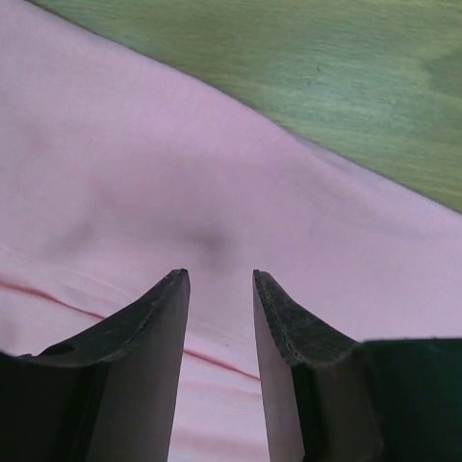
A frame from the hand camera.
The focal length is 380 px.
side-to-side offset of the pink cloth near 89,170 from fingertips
Left: 55 mm.
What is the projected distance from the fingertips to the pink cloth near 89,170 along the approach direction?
~41 mm.
